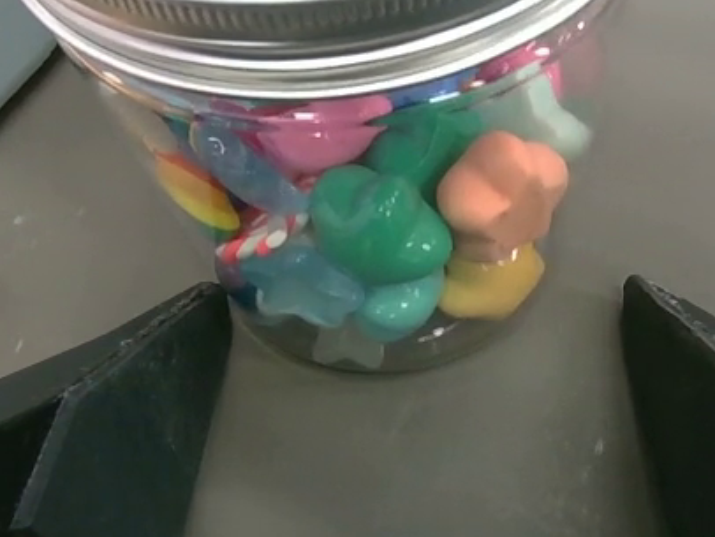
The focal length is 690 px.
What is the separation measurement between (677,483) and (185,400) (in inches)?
3.42

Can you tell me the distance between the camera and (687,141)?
0.517 ft

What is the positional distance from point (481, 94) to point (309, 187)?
1.08 inches

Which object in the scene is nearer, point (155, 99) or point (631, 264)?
point (155, 99)

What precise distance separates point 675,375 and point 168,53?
0.093 meters

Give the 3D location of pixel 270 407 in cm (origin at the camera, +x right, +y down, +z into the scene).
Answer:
(-1.7, 2.7, 14.2)

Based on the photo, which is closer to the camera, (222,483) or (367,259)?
(367,259)

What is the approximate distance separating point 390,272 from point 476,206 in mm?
17

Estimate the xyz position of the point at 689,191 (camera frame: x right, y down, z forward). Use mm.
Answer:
(77, -18, 152)

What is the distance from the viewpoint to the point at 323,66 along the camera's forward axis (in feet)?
0.250

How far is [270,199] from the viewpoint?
0.100 meters

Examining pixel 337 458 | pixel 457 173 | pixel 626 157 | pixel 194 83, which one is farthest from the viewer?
pixel 626 157

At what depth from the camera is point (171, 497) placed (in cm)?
12.4

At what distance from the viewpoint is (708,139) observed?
15.7 cm

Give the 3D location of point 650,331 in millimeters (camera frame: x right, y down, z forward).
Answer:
(55, 12, 126)

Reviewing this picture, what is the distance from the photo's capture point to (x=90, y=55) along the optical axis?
0.273 ft

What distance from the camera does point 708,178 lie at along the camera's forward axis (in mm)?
153

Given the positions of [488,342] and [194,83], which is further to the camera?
[488,342]

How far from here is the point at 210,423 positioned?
0.142m

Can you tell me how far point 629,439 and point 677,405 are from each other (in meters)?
0.021

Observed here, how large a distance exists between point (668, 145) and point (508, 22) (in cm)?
9.9

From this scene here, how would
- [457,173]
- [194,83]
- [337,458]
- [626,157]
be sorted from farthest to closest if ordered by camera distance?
[626,157], [337,458], [457,173], [194,83]

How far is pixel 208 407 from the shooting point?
0.141m
